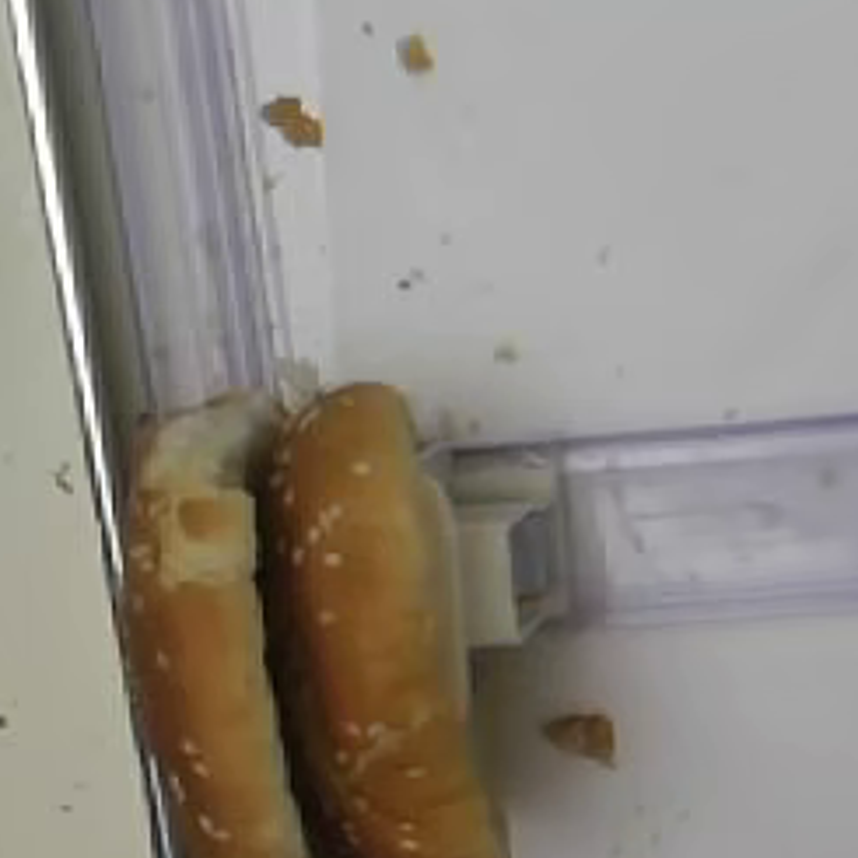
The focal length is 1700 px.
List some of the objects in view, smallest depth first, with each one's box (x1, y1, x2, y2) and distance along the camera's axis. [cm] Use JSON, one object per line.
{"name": "white plastic block", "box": [448, 462, 567, 648], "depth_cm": 26.4}
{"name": "bread crumb", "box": [259, 95, 326, 151], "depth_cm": 29.6}
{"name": "bread crumb", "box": [539, 711, 616, 770], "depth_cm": 31.2}

